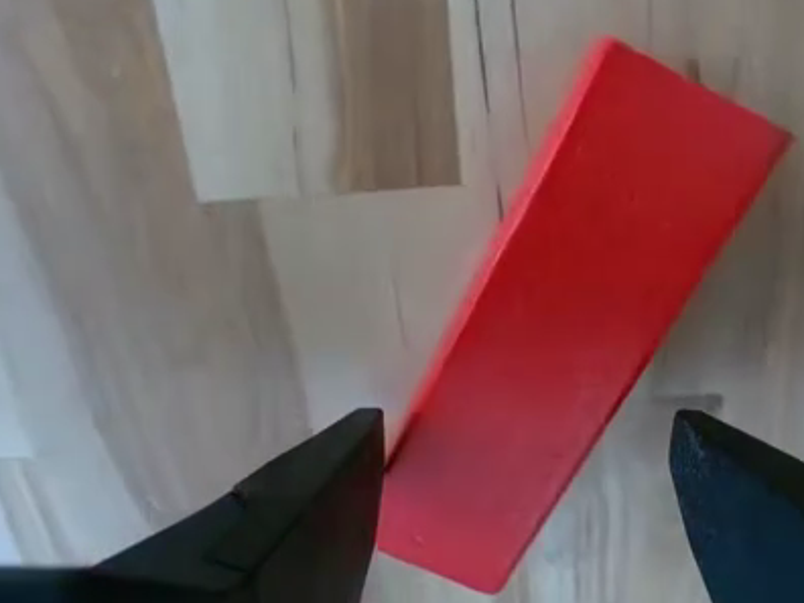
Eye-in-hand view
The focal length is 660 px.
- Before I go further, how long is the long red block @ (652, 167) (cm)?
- 8.5 centimeters
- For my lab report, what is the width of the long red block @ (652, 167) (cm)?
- 2.8 centimeters
